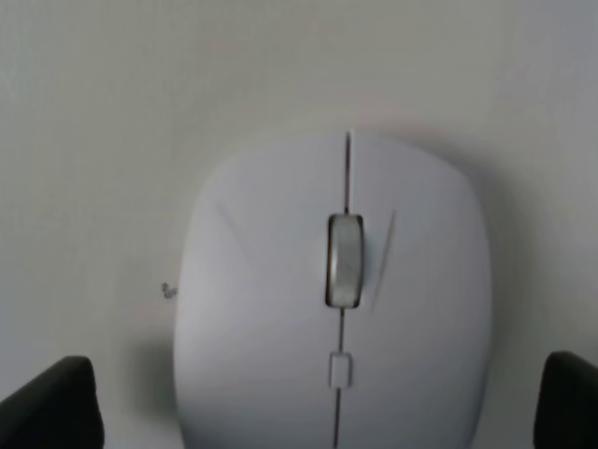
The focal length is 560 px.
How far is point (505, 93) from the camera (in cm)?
12.4
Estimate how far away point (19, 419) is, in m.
0.091
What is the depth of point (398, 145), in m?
0.114
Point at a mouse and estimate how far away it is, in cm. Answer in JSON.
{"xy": [333, 327], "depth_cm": 11.0}
